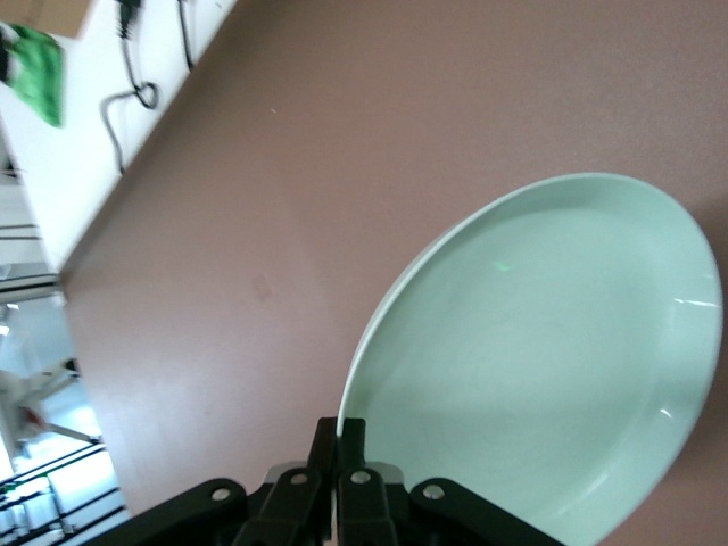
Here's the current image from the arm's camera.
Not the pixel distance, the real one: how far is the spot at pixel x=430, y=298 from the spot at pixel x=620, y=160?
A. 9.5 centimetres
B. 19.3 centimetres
B
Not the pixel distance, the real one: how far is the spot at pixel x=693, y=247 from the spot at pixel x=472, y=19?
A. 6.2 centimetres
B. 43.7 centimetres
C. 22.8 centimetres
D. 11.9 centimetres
C
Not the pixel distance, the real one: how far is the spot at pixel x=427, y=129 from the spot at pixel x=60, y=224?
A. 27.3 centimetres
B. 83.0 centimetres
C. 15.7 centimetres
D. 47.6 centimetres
B
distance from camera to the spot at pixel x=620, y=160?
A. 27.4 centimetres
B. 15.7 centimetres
A
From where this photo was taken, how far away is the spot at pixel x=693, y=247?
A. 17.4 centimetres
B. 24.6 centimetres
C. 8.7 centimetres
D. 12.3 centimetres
A
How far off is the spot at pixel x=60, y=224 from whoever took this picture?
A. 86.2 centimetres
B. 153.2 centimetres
A
